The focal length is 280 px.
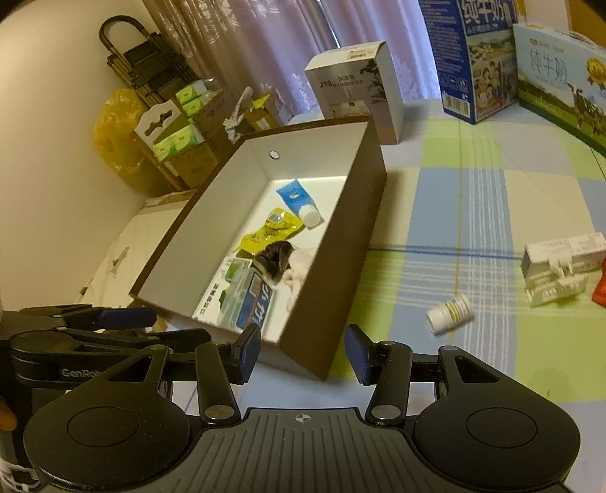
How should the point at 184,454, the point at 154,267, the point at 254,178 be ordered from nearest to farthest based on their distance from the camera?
the point at 184,454 → the point at 154,267 → the point at 254,178

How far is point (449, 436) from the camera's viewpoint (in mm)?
46

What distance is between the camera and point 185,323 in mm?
297

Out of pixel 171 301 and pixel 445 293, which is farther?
pixel 171 301

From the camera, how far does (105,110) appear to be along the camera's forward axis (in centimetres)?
109.9

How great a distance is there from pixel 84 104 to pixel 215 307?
5.264 feet

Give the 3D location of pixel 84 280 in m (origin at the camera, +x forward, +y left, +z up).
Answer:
(1.265, 1.251, -0.100)

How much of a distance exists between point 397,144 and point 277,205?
0.255 m

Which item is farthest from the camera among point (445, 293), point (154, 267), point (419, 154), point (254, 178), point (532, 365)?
point (254, 178)

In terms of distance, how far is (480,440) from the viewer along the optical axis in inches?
1.66

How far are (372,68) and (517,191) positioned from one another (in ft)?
0.977

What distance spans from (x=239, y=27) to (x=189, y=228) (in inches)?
60.61

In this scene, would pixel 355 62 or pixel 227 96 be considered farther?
pixel 227 96

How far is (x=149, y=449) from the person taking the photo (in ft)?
0.134

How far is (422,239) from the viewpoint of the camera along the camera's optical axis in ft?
1.141

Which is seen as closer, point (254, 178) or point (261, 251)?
point (261, 251)

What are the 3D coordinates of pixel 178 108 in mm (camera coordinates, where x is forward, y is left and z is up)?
(1299, 691, 859)

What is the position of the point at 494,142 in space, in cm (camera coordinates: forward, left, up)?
(39.5, -34.9, 22.0)

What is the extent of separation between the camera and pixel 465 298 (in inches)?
10.01

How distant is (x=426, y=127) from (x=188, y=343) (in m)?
0.557

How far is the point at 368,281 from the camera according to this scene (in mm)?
345

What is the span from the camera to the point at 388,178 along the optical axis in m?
0.440

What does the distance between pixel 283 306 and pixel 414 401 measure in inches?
7.97
